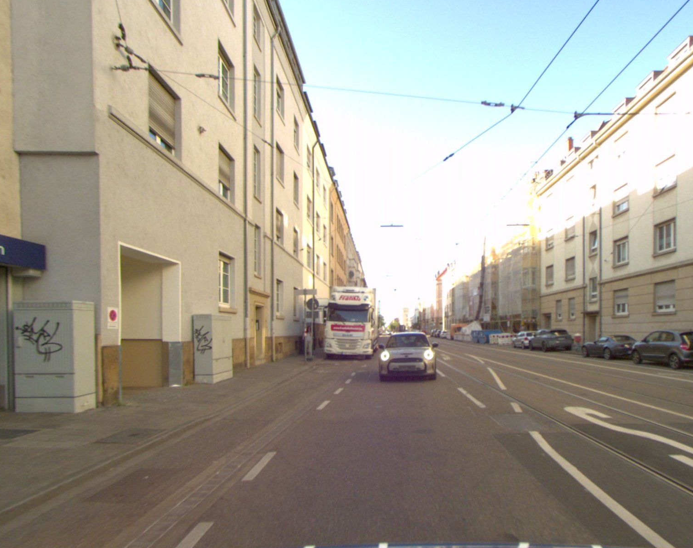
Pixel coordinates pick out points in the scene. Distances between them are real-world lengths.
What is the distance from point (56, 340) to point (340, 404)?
5.28 metres

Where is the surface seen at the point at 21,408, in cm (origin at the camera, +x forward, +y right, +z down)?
(711, -529, 224)

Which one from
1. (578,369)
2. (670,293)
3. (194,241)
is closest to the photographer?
(194,241)

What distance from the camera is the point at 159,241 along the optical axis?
10.0m

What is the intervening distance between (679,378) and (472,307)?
164 ft

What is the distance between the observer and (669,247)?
69.7ft

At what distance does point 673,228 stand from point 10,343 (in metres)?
26.8

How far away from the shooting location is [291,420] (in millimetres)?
7713

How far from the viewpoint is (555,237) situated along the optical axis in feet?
118

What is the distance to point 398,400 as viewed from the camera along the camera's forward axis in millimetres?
9097

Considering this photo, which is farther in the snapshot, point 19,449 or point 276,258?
point 276,258

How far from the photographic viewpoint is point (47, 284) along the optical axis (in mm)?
7961

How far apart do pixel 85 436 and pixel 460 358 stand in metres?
17.5

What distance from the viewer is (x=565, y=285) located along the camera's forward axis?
33.3m

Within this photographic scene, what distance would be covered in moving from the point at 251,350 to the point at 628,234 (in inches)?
917

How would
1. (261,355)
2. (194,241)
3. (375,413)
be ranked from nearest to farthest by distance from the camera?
(375,413), (194,241), (261,355)

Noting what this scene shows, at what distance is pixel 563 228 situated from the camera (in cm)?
3422

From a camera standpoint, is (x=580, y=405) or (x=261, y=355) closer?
(x=580, y=405)

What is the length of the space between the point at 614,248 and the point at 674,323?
24.9 ft

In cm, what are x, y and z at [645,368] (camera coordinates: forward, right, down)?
(1519, 1196, 373)

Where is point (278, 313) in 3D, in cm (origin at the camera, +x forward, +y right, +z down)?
(2128, -329, 207)

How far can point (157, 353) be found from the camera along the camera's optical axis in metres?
10.7

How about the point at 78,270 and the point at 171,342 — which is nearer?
the point at 78,270
